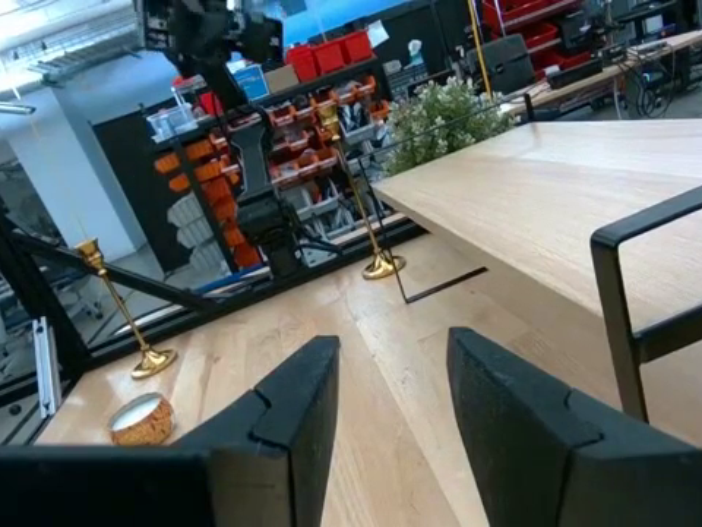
**Say which is more distant from the camera: pixel [258, 321] or pixel [13, 344].
A: pixel [13, 344] B: pixel [258, 321]**
A

**Is pixel [435, 410] further away from the camera than pixel [399, 44]?
A: Yes B: No**
B

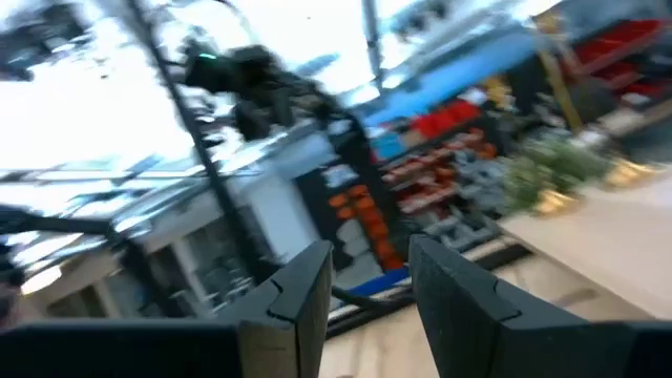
**Say which is more distant from the camera: pixel [349, 217] or pixel [110, 159].
A: pixel [110, 159] B: pixel [349, 217]**
A

**Is pixel [630, 88] further away from the camera than pixel [518, 271]?
A: No B: Yes**
B

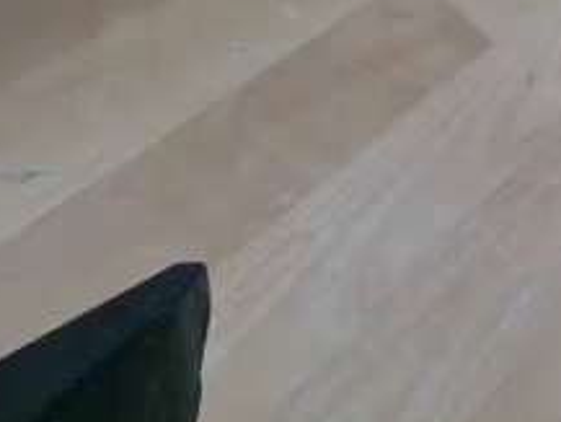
**Say which is more distant from the camera: pixel [50, 358] or pixel [412, 133].
A: pixel [50, 358] B: pixel [412, 133]**
B

**Is pixel [554, 182] further away from the camera than pixel [19, 107]?
A: Yes B: No**
A

